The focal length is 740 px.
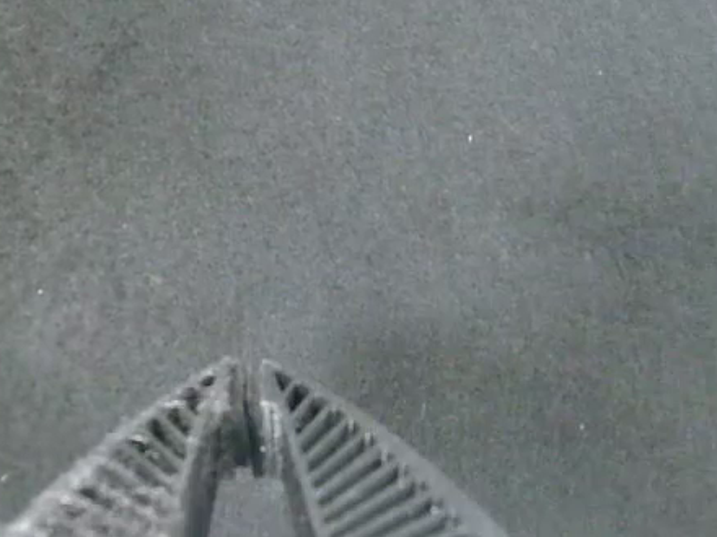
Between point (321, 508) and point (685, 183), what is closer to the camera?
point (321, 508)

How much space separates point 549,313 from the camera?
19.1 centimetres

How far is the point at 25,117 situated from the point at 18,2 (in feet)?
0.116

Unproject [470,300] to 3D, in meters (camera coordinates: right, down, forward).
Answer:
(0.028, 0.008, 0.189)

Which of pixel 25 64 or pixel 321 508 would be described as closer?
pixel 321 508

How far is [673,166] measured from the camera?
212 millimetres

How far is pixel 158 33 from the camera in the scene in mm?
199

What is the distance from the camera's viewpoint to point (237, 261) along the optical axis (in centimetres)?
18.2

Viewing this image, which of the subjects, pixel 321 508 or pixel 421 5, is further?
pixel 421 5

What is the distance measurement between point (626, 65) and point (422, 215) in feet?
0.259

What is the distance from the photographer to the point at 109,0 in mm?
200

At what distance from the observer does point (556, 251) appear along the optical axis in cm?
19.7

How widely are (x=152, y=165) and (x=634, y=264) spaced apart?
128 mm

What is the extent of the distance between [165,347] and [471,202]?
0.287 ft

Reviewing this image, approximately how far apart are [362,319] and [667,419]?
7.9 cm

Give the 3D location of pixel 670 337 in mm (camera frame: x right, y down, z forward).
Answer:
(79, 18, 195)

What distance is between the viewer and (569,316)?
0.630ft

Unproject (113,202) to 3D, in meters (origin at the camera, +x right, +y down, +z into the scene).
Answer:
(-0.061, -0.016, 0.181)

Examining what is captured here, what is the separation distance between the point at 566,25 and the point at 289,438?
16.3 centimetres

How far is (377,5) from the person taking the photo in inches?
8.39

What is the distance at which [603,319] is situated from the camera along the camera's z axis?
19.3 cm
